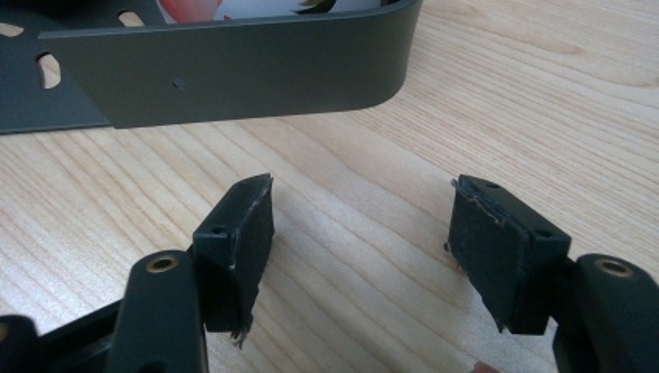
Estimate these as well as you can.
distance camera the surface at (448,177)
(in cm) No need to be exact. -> 12
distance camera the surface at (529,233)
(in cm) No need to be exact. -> 6
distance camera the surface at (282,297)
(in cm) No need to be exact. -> 10
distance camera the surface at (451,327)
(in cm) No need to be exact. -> 10
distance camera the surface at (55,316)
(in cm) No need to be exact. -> 10
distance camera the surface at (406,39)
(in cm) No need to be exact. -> 12
